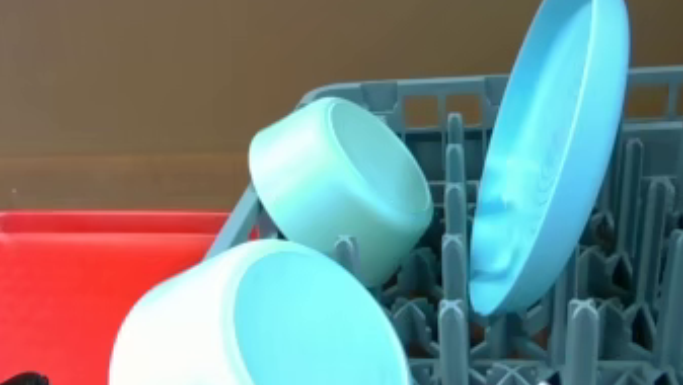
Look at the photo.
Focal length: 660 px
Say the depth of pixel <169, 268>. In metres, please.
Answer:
about 0.490 m
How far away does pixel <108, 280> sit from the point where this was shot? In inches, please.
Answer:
about 19.1 in
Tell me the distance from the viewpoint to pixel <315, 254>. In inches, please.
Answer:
about 10.8 in
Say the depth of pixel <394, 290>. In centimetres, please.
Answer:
about 40.2 cm
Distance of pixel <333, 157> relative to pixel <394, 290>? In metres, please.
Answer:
about 0.102 m
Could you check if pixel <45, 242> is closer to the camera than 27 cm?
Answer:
nope
